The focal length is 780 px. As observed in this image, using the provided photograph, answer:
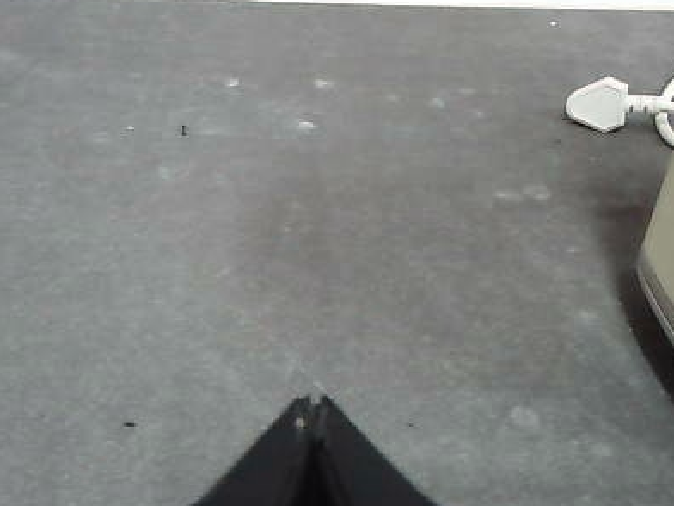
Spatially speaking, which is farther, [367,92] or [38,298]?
[367,92]

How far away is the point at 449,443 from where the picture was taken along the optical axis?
0.919ft

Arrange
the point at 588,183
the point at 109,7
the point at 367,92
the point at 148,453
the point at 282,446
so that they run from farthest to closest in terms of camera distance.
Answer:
1. the point at 109,7
2. the point at 367,92
3. the point at 588,183
4. the point at 148,453
5. the point at 282,446

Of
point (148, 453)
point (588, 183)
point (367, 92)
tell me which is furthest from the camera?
point (367, 92)

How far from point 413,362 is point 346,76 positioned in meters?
0.31

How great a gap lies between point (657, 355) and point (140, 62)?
40.6cm

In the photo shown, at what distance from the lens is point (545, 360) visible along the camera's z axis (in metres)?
0.32

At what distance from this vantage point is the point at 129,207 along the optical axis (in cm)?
39.8

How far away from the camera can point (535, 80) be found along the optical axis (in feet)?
1.91

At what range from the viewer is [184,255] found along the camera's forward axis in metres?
0.37

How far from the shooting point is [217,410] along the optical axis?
11.24 inches

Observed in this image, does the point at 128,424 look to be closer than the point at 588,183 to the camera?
Yes

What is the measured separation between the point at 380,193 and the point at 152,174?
12.6 cm

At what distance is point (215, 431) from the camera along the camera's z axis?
0.28 meters

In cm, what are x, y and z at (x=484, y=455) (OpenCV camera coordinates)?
(5.2, 7.1, 27.7)

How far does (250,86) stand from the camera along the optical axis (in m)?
0.54

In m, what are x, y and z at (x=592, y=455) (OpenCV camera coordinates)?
(0.091, 0.072, 0.281)

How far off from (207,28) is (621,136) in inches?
13.10

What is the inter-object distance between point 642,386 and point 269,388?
0.482ft

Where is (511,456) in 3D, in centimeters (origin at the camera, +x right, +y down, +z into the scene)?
(6.2, 7.2, 27.7)

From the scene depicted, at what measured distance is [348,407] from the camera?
292 millimetres

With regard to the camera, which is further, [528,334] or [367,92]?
[367,92]

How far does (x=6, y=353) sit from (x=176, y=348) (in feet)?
0.21
